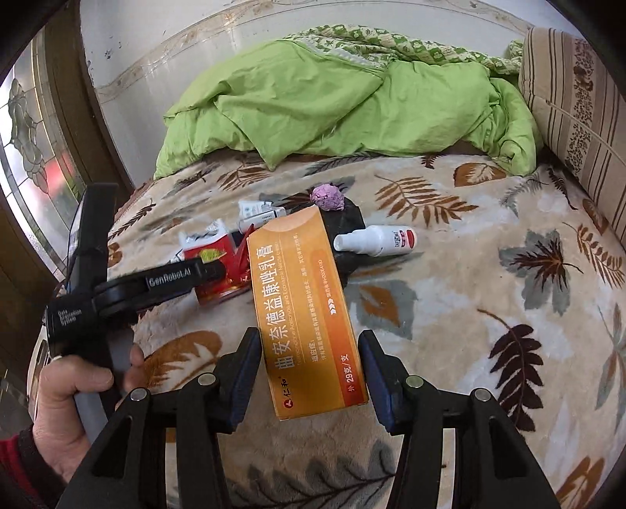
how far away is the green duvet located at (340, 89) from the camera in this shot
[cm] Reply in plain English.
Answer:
It's 41.0 centimeters away.
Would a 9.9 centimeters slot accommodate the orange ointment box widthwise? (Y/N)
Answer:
Y.
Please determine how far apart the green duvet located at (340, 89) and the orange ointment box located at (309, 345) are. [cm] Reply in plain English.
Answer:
That's roughly 52.8 centimeters.
